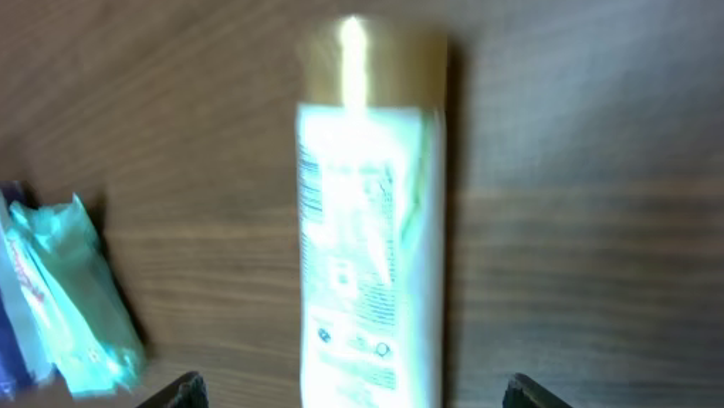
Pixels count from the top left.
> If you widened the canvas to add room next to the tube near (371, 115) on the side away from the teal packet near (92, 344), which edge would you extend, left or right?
Right
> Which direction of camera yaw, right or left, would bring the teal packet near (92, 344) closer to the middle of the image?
Left
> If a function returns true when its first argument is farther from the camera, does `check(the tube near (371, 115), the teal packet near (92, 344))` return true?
No
